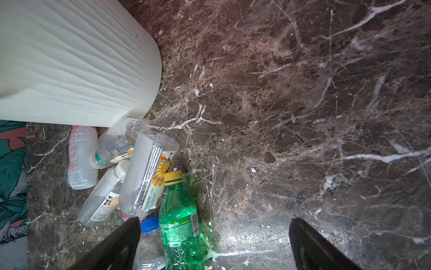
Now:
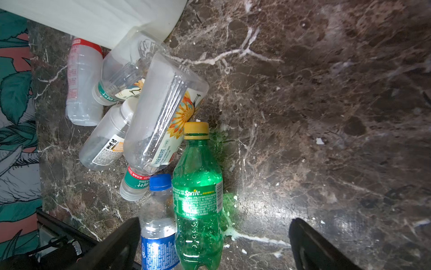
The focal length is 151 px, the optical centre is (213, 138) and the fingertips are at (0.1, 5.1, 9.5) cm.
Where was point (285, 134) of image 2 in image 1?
[233, 169]
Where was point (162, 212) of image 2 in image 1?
[155, 253]
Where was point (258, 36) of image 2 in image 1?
[206, 109]
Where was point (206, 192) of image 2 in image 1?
[183, 222]
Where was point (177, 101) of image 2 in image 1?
[157, 160]
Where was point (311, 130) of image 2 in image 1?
[247, 163]
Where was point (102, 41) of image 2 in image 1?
[98, 125]
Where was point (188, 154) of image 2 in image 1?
[168, 196]
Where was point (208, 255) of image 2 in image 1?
out of view
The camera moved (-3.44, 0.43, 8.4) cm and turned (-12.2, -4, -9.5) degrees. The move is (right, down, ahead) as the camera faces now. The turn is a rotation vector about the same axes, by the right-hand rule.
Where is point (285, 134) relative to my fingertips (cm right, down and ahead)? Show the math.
In image 1: (233, 169)
Lens distortion: small
Corrected for the turn = (233, 169) rotated by (12.2, 4, 9.5) degrees = (241, 140)
Disparity in x = 241 - 285 = -44 px
Pixels from centre = 241 - 213 = 28 px
Depth = (focal length * move right - pixels from centre * move ahead) / disparity = (151 * (-3.44) - 28 * 8.4) / (-44) = (-519.44 - 235.2) / (-44) = -754.64 / (-44) = 17.2 cm
Right of the camera = (x - centre x) * depth / focal length = (285 - 213) * 17.2 / 151 = 8.2 cm
Down from the camera = (y - centre y) * depth / focal length = (134 - 138) * 17.2 / 151 = -0.5 cm
From the fingertips = (right, down, depth) - fingertips = (8.2, -0.5, 17.2) - (0.1, 5.1, 9.5) = (8.1, -5.6, 7.7) cm
Between the fingers? no
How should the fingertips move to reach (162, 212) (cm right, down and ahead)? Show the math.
In image 1: (155, 253)
Lens distortion: small, but non-square pixels can throw off triangulation
Depth by eye ≈ 21.1 cm
Right of the camera ≈ -7.1 cm
Down from the camera ≈ 9.6 cm
From the fingertips = (right, down, depth) - fingertips = (-7.1, 9.6, 21.1) - (0.1, 5.1, 9.5) = (-7.2, 4.5, 11.6) cm
Between the fingers? no
